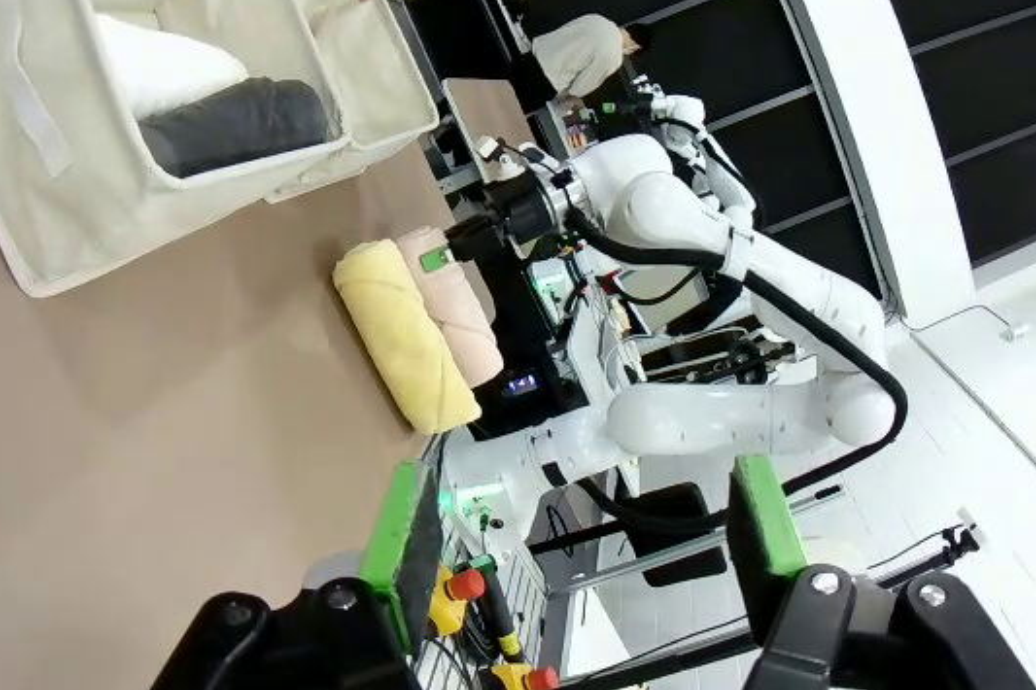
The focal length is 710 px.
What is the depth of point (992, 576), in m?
2.364
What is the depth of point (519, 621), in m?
1.108
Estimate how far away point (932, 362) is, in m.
3.894
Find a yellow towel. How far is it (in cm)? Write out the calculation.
Pixel: (407, 345)
Endpoints: (356, 247), (449, 428)
Size in pixels = √((449 - 356)² + (428 - 247)²) = 203 px
Physical size ≈ 21.4 cm
Depth = focal length · physical size / size in pixels = 710 · 21.4 / 203 = 74.8 cm
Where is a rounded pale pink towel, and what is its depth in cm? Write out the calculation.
Pixel: (453, 306)
Endpoints: (415, 232), (489, 379)
Size in pixels = √((489 - 415)² + (379 - 232)²) = 165 px
Physical size ≈ 21.0 cm
Depth = focal length · physical size / size in pixels = 710 · 21.0 / 165 = 90.4 cm
